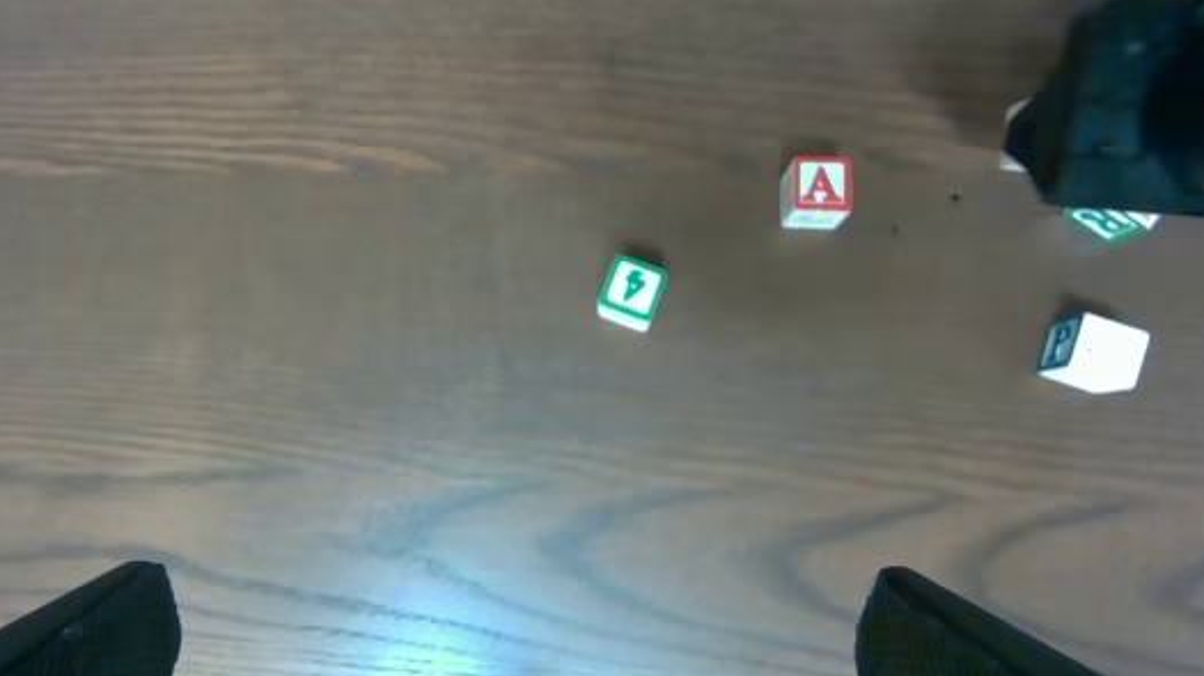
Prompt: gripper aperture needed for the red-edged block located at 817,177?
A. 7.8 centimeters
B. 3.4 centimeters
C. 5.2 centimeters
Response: B

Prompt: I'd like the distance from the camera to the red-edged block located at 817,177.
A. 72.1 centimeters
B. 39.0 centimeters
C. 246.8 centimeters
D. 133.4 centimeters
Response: B

